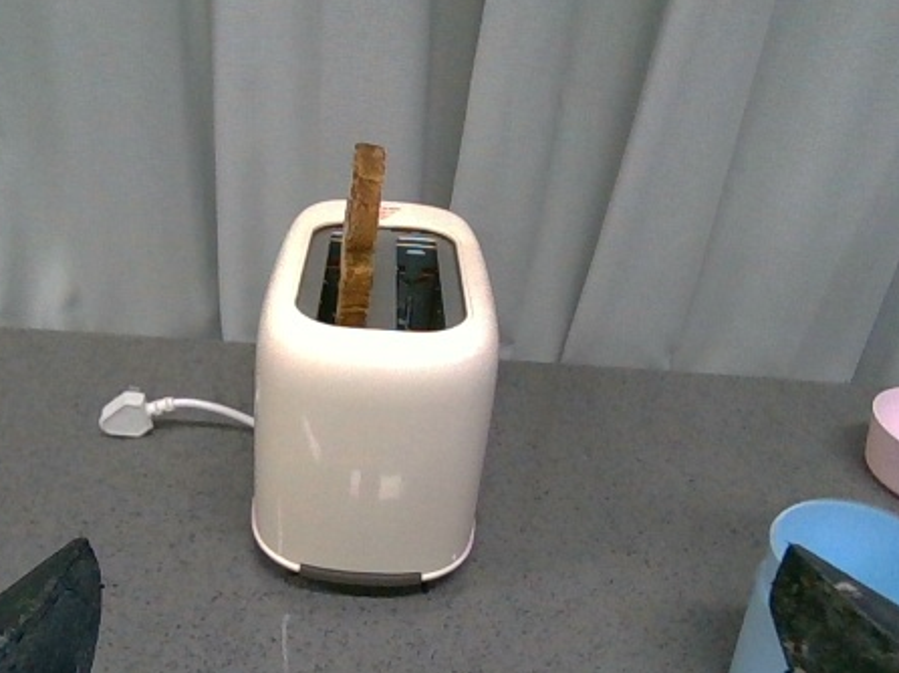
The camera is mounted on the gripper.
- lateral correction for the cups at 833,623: right
